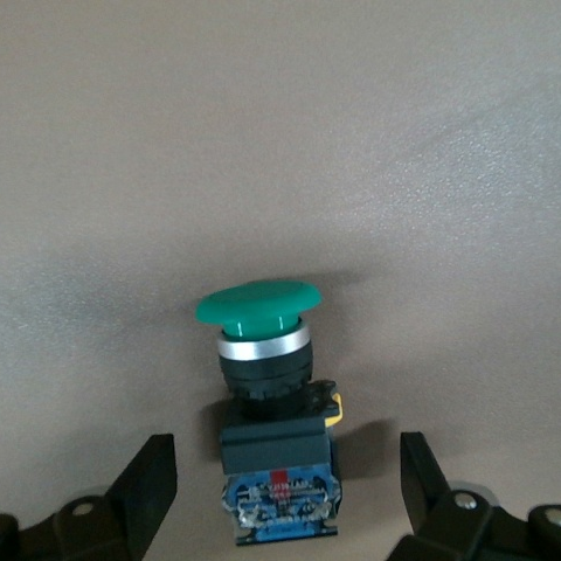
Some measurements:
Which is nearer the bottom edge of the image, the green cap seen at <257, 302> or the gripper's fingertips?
the gripper's fingertips
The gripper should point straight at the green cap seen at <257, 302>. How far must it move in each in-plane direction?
0.3 inches left and 2.3 inches up
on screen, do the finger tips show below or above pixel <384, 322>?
below
